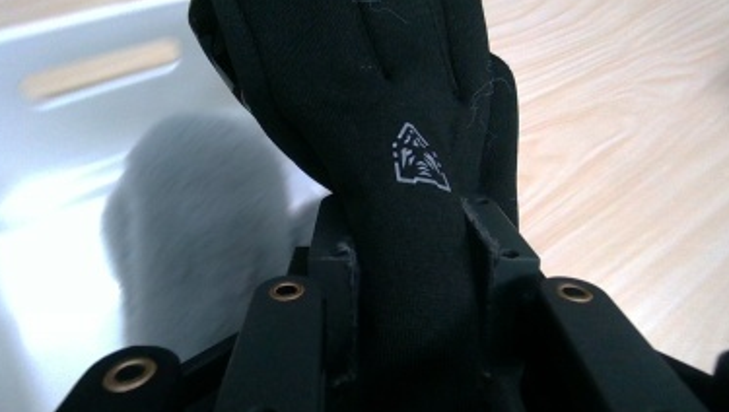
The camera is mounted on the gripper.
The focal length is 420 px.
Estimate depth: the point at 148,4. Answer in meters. About 0.190 metres.
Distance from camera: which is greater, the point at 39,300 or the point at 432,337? The point at 39,300 is more distant.
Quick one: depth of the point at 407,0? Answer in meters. Estimated at 0.105 metres.
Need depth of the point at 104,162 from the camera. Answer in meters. The camera is 0.250 metres from the point at 104,162.
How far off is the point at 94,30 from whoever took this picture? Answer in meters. Depth: 0.184 metres.
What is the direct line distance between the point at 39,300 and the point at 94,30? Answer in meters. About 0.142 metres.
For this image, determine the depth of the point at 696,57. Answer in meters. About 0.415 metres.
